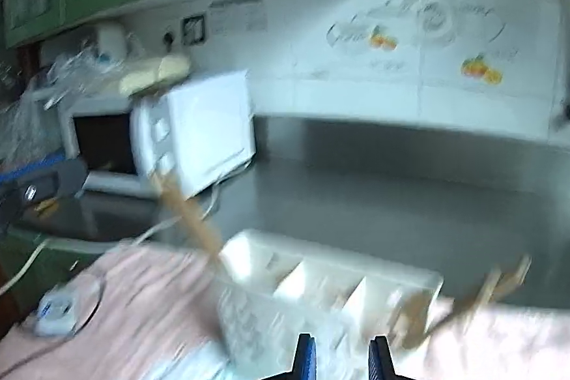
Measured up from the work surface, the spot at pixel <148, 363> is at 0.00 metres.
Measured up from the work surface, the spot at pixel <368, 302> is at 0.11 metres.
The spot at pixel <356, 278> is 0.13 metres above the work surface.
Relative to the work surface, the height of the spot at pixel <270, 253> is 0.13 metres.
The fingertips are 0.23 metres off the work surface.
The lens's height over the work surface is 0.32 metres.
